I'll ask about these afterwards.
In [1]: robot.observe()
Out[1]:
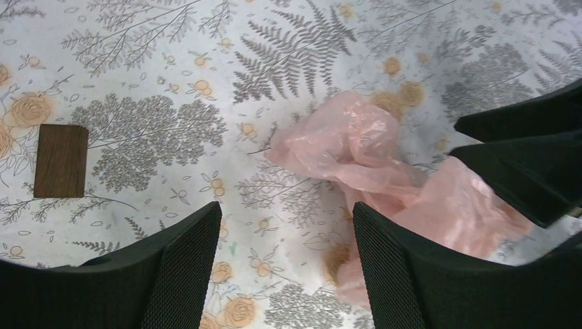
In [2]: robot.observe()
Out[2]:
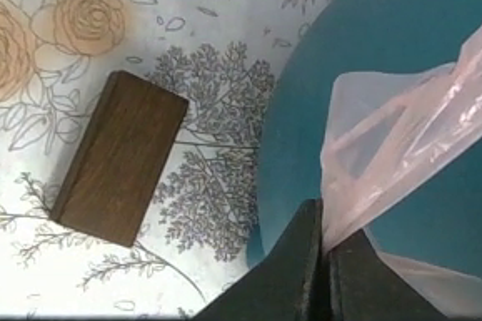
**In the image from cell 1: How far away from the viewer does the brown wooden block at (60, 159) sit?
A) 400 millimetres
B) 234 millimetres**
B)

